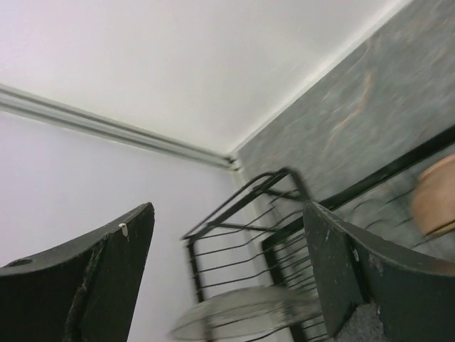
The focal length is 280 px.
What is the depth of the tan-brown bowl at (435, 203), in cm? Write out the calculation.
Physical size ≈ 8.4 cm
Opposite edges: (432, 165), (432, 237)
Size in the image = 237 − 165 = 72 px
Distance = focal length × physical size / size in the image = 280 × 8.4 / 72 = 32.7 cm
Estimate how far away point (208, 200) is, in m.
0.65
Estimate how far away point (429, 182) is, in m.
0.31
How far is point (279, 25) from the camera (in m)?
0.49
